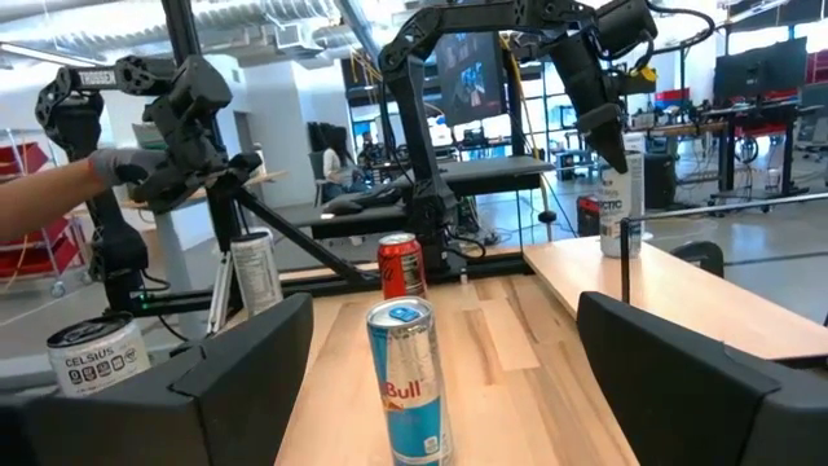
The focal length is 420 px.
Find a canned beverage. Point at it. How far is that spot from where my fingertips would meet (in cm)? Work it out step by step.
Where the fingertips would meet: pixel (453, 307), depth ~ 10.9 cm
Canned beverage: pixel (401, 251), depth ~ 59.6 cm
Forward = object depth - fingertip depth = 59.6 - 10.9 = 48.7 cm
Right of the fingertips ~ -2.7 cm
Down from the fingertips ~ 0.4 cm
Distance = sqrt(forward**2 + right**2 + down**2) = sqrt(48.7**2 + (-2.7)**2 + 0.4**2) = 48.8 cm
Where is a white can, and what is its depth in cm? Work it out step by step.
Position in the image: (251, 246)
Edge pixels: (237, 276), (276, 269)
Size in the image = sqrt((276 - 237)**2 + (276 - 269)**2) = 40 px
Physical size ~ 5.6 cm
Depth = focal length * physical size / size in the image = 420 * 5.6 / 40 = 58.8 cm
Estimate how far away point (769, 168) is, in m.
4.046
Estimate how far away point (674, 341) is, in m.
0.076
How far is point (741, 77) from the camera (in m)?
3.774
